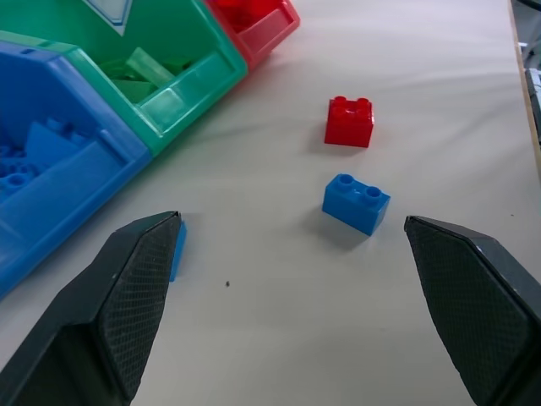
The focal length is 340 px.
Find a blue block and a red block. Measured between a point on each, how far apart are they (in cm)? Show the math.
Blue block: pixel (359, 205), depth ≈ 18.3 cm
Red block: pixel (350, 122), depth ≈ 23.5 cm
Difference in the image plane ≈ 5.9 cm
Depth difference = 23.5 - 18.3 = 5.2 cm
Distance = √(difference in the image plane² + depth difference²) = √(5.9² + 5.2²) = 7.9 cm
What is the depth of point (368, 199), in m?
0.180
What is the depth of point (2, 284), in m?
0.139
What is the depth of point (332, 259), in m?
0.179
